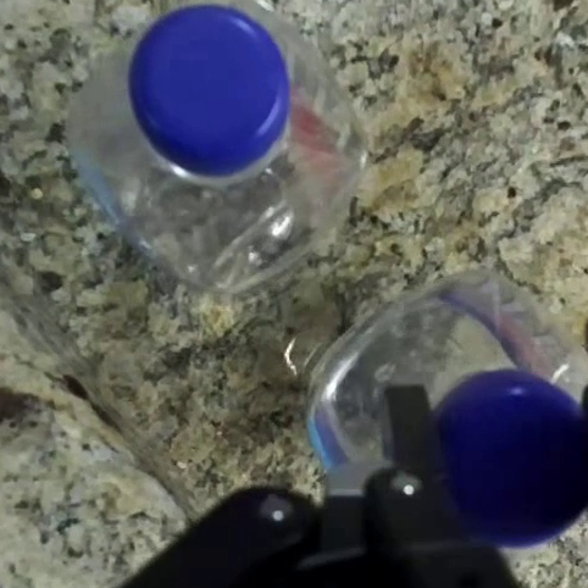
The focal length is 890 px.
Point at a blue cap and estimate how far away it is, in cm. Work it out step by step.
Location: (515, 466)
Edge pixels: (503, 369), (532, 545)
Size in pixels = √((532 − 503)² + (545 − 369)²) = 178 px
Actual size ≈ 3.2 cm
Depth = focal length × actual size ÷ size in pixels = 890 × 3.2 ÷ 178 = 16.0 cm
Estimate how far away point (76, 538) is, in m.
0.230
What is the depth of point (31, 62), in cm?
33.4
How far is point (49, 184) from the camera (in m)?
0.337
